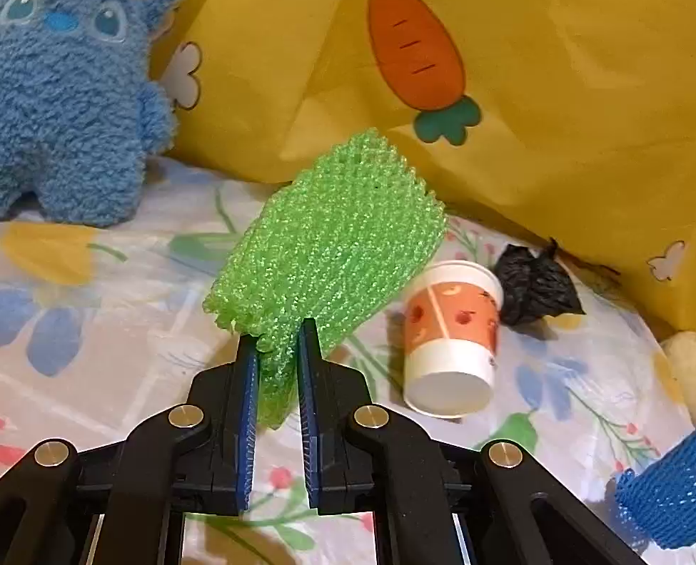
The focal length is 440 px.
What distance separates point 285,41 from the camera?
0.26m

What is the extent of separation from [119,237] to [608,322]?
1.519ft

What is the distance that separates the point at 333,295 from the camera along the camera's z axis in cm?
13.8

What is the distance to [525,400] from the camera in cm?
30.8

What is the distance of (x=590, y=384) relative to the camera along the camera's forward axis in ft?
1.13

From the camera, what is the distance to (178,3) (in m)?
0.26

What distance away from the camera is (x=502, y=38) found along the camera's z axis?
33.4cm

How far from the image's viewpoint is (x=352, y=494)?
0.07 metres

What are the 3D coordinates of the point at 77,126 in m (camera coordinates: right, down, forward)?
(-0.168, -0.095, 0.221)

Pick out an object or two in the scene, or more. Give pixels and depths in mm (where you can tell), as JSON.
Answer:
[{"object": "blue plush toy", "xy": [49, 95], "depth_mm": 200}, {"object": "crumpled black bag", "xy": [535, 284], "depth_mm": 353}, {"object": "green foam net", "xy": [328, 237]}]

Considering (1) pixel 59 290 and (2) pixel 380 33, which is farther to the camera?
(2) pixel 380 33

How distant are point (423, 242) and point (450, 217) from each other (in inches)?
10.82

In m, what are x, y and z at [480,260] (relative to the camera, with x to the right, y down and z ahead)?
(0.128, -0.018, 0.404)

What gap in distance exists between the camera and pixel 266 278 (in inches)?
5.00

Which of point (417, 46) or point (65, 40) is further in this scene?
point (417, 46)

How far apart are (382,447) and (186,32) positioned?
1.088 ft
